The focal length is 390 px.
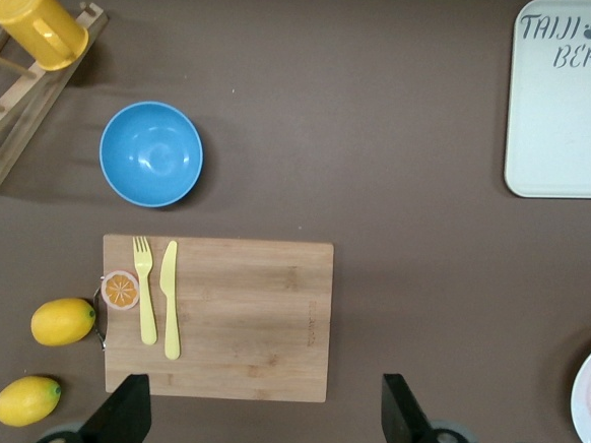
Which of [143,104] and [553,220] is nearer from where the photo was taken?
[143,104]

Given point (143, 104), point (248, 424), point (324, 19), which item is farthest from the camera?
point (248, 424)

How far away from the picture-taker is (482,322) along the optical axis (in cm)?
57.9

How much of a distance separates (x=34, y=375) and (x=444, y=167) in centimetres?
68.5

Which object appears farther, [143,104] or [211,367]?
[211,367]

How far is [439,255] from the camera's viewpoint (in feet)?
1.878

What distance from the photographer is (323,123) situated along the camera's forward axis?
0.561 metres

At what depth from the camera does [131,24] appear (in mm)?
551

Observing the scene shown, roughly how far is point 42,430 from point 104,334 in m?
0.188

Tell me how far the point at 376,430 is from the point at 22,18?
0.707 m

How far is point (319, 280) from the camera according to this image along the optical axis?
1.843 feet

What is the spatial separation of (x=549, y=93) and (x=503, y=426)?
494 millimetres

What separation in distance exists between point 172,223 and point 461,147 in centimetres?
42.9

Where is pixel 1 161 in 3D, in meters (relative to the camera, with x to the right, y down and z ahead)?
(-0.414, -0.085, 0.549)

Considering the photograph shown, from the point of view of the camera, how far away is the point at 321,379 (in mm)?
572

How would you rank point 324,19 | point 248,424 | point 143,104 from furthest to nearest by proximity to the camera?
1. point 248,424
2. point 324,19
3. point 143,104

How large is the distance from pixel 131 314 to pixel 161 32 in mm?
403

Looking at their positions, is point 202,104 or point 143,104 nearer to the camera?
point 143,104

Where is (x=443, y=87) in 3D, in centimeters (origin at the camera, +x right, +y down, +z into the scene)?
(20.7, -18.7, 55.8)

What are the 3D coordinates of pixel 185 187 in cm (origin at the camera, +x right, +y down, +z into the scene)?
(-15.0, -4.6, 53.6)

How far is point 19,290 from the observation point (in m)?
0.575

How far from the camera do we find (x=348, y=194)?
0.567m

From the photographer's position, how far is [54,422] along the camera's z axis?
0.588 m
